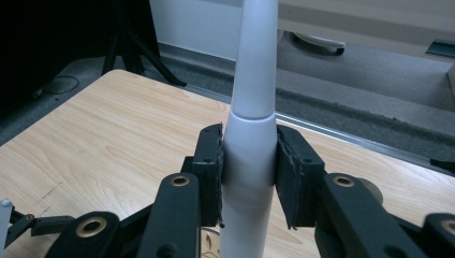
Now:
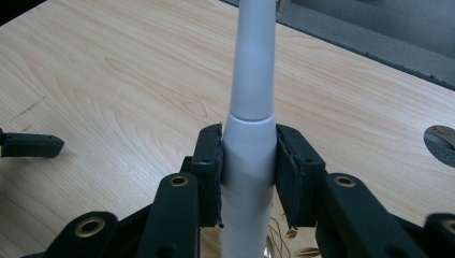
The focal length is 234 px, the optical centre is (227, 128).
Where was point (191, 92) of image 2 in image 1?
[171, 169]
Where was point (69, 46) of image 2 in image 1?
[78, 140]
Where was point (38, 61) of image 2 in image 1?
[55, 154]
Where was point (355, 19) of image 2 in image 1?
[322, 75]
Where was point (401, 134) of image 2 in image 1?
hidden
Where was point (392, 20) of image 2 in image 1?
[353, 73]
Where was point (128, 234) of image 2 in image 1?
on the gripper
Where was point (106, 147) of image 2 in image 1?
hidden
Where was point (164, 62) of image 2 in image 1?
[151, 147]
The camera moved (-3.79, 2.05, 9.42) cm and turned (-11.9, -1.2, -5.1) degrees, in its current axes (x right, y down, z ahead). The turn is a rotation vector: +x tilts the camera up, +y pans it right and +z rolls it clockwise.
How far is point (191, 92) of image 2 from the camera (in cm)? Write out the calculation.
Match in image 1: (171, 169)
Lens distortion: small
Without the rotation = (171, 169) rotated by (11.9, 1.2, 5.1) degrees = (176, 115)
Shift in y = 115 - 92 = 23 px
Pixels from centre = 115 - 128 = -13 px
Depth = (focal length * move down - pixels from centre * move ahead) / shift = (234 * 2.05 - (-13) * 9.42) / 23 = (479.7 - (-122.46)) / 23 = 602.16 / 23 = 26.2 cm
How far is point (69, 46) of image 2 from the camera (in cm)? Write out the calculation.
Match in image 1: (78, 140)
Lens distortion: small
Without the rotation = (78, 140) rotated by (11.9, 1.2, 5.1) degrees = (84, 78)
Shift in y = 78 - 46 = 32 px
Pixels from centre = 78 - 128 = -50 px
Depth = (focal length * move down - pixels from centre * move ahead) / shift = (234 * 2.05 - (-50) * 9.42) / 32 = (479.7 - (-471)) / 32 = 950.7 / 32 = 29.7 cm
